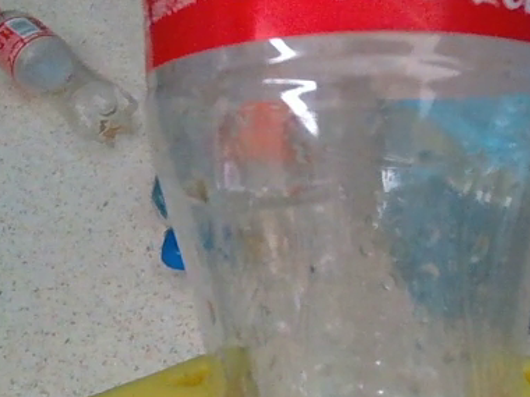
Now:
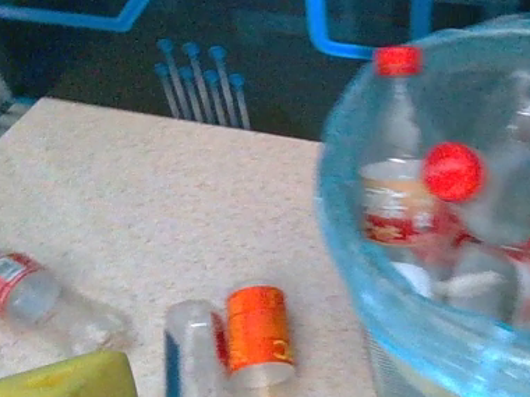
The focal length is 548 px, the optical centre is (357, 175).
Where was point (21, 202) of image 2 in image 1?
out of view
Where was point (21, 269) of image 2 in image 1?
[36, 30]
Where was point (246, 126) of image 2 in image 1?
out of view
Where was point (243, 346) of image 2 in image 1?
hidden
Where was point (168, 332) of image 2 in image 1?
hidden
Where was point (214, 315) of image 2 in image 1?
hidden
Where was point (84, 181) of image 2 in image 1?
out of view
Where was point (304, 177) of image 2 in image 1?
hidden
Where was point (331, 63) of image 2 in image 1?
out of view
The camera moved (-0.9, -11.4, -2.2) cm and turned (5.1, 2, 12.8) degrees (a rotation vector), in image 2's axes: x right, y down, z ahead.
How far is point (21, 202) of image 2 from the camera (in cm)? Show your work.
Match in image 1: out of view, so can't triangulate
Estimated depth ≈ 68.7 cm
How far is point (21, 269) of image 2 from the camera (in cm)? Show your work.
Match in image 1: (36, 30)
Lens distortion: small
Without the rotation = (36, 30) rotated by (-5.1, -2, -12.8) degrees = (-5, 155)
Parallax in y = 155 − 269 = -114 px
Pixels from centre = 155 − 175 = -20 px
Depth = (focal length × move down − pixels from centre × move ahead) ÷ parallax = (548 × (-11.4) − (-20) × (-2.2)) ÷ (-114) = (-6247.2 − 44) ÷ (-114) = -6291.2 ÷ (-114) = 55.2 cm
